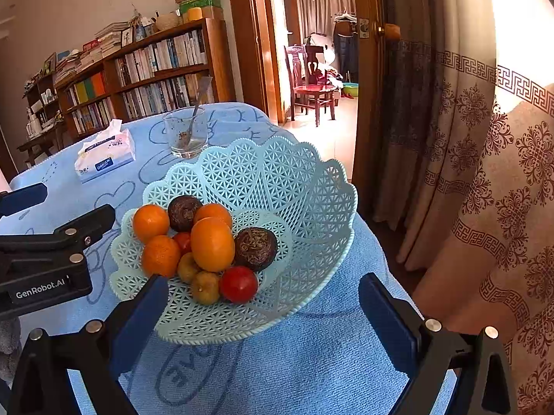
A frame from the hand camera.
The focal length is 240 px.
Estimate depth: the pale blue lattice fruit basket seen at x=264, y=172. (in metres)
0.256 m
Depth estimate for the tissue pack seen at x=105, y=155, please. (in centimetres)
37.2 cm
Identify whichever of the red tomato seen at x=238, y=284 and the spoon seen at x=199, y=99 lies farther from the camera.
The spoon
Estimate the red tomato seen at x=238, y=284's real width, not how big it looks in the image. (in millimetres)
29 mm
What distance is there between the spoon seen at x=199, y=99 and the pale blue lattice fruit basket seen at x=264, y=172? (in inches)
8.9 in
